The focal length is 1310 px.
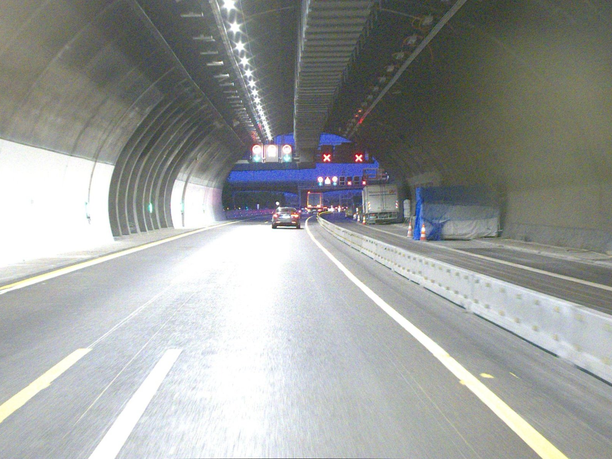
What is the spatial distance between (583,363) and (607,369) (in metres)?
0.92

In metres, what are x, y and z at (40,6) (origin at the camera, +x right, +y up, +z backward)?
(-5.17, 4.32, -25.42)

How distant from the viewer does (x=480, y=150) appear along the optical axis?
65.8 metres

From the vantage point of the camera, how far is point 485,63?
4709 centimetres

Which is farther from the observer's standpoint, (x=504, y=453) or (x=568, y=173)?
(x=568, y=173)

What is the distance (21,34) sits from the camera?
25774 mm

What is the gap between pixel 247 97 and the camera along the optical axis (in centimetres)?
6828

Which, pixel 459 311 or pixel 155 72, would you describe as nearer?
pixel 459 311

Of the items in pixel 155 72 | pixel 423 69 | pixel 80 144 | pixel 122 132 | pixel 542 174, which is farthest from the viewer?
pixel 423 69

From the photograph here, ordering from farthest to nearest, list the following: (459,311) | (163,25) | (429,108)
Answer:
(429,108) > (163,25) > (459,311)

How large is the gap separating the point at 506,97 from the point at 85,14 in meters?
24.3

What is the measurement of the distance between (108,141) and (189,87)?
9914 millimetres

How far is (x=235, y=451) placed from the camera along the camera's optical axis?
8.17m

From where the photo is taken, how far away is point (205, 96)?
5896 cm

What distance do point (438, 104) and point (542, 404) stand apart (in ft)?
183

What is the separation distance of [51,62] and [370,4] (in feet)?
26.2

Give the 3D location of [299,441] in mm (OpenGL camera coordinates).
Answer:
(-43, -1360, -8486)

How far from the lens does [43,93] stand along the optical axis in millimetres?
31286

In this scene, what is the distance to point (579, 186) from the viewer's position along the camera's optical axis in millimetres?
46204

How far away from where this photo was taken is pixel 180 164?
7517cm

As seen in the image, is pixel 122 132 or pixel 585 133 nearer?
pixel 585 133

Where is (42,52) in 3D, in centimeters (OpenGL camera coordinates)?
(-576, 384, -2852)

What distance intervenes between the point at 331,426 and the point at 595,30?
26460mm
